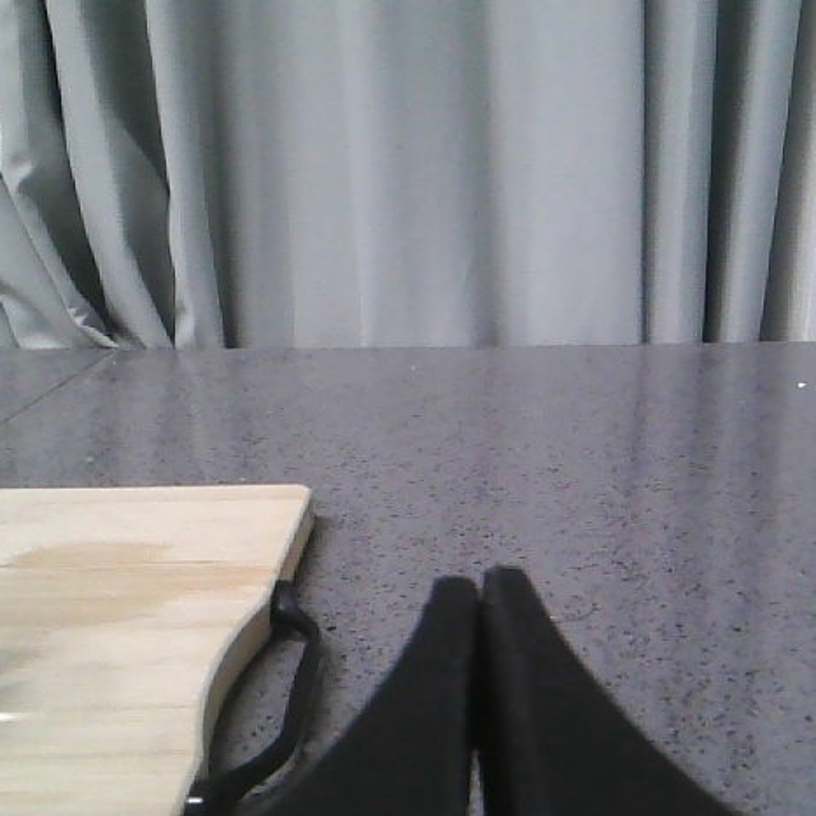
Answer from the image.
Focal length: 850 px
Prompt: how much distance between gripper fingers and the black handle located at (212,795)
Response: 14.5 centimetres

